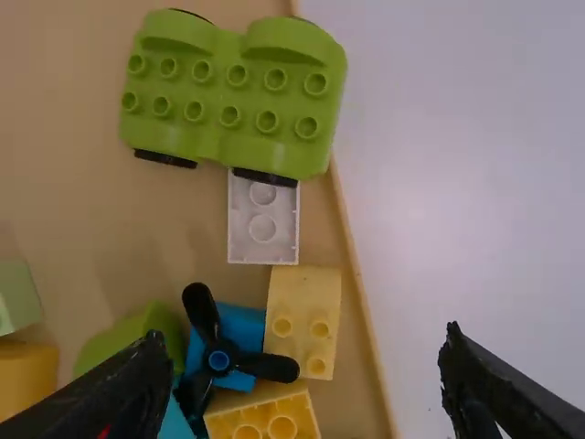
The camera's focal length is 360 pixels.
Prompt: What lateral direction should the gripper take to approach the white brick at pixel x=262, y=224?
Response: left

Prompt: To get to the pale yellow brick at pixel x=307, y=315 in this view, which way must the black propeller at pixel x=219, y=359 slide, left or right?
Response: right

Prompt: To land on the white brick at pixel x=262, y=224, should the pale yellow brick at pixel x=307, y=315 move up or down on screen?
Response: up

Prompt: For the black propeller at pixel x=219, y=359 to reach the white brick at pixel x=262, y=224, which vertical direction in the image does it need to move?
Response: up

